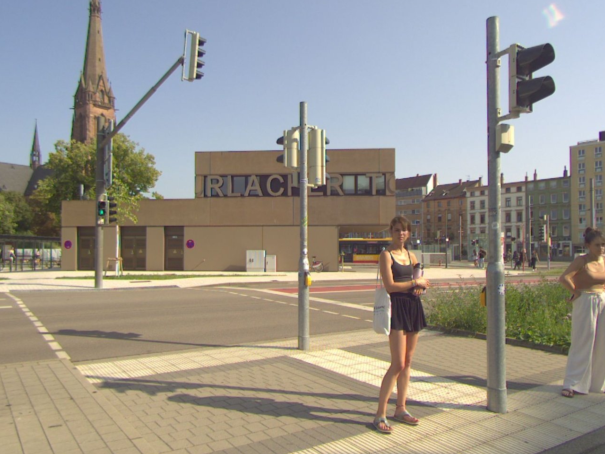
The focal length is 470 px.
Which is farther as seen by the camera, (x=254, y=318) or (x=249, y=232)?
(x=249, y=232)

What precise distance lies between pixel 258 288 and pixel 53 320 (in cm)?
765

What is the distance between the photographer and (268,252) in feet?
95.9

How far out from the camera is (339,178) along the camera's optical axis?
29.9 m

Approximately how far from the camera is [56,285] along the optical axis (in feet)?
53.6

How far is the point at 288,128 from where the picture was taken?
22.9 feet

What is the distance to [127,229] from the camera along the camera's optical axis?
30667 millimetres

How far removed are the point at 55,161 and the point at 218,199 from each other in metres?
60.7

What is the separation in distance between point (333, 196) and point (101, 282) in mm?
15897

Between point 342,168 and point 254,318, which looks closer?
point 254,318

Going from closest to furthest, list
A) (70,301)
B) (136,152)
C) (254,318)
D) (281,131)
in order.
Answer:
(281,131), (254,318), (70,301), (136,152)

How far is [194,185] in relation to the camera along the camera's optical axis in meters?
30.1

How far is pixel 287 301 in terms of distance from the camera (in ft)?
38.8

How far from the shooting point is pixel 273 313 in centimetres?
1000

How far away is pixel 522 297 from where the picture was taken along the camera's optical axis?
367 inches

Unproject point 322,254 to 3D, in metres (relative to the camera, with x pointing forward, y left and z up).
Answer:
(29.51, -1.27, -1.65)

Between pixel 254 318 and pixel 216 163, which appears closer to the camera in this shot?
pixel 254 318

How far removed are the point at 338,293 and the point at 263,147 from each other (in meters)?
17.5

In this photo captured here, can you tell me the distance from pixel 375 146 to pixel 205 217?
1173cm

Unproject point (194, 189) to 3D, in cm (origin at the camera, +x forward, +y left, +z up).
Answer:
(3012, 706, 234)

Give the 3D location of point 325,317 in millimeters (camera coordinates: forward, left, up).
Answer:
(9651, -485, -1807)

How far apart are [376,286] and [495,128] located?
1.76 m

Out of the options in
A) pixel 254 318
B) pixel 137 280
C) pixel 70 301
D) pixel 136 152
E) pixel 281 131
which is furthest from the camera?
pixel 136 152
